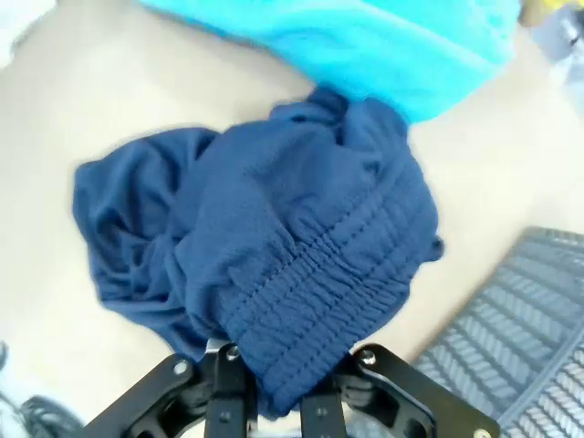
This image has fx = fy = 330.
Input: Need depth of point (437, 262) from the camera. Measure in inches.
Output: ~10.2 in
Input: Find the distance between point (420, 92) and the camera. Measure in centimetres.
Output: ~17.7 cm
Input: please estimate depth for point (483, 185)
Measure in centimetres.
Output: ~24.6 cm
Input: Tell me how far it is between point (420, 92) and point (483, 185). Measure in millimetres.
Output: ~118 mm
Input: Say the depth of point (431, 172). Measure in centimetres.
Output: ~24.3 cm
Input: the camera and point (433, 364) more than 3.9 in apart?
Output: Yes
